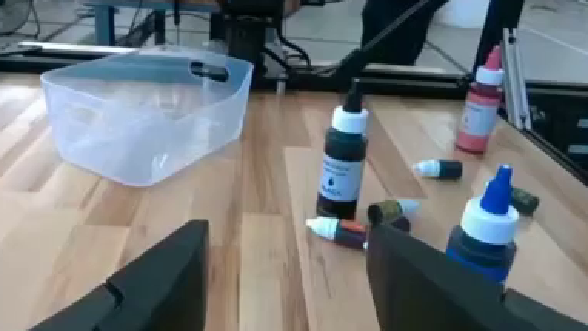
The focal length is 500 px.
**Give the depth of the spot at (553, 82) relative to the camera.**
Roughly 85.3 cm.

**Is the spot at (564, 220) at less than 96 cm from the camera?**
Yep.

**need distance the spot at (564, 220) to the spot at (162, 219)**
Roughly 36.7 cm.

